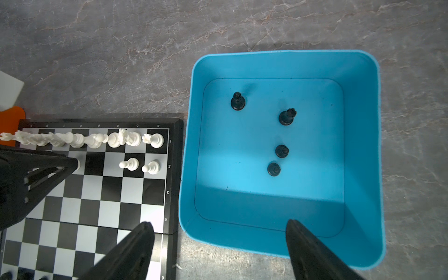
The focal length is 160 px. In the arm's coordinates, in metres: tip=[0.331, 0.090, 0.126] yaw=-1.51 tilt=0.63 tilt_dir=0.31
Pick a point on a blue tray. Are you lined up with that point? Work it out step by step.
Blue tray: pixel (361, 145)
Going straight down, the gripper lands at: (232, 192)
Error right in the picture ≈ 0.135 m
Error up in the picture ≈ 0.052 m
Picture right, in the arm's axes = (cos(yaw), sin(yaw)) = (cos(-1.51), sin(-1.51)) = (0.061, -0.998)
Picture up, in the arm's axes = (-sin(yaw), cos(yaw)) = (0.998, 0.061)
Move = error right × picture right + error up × picture up = 0.135 × (0.061, -0.998) + 0.052 × (0.998, 0.061) = (0.060, -0.132) m
Goal = tip + move = (0.331, 0.090) + (0.060, -0.132) = (0.391, -0.042) m
Length of the move = √(0.060² + (-0.132)²) = 0.145 m
Lined up (within 0.02 m)? 0.145 ≥ 0.02, so no
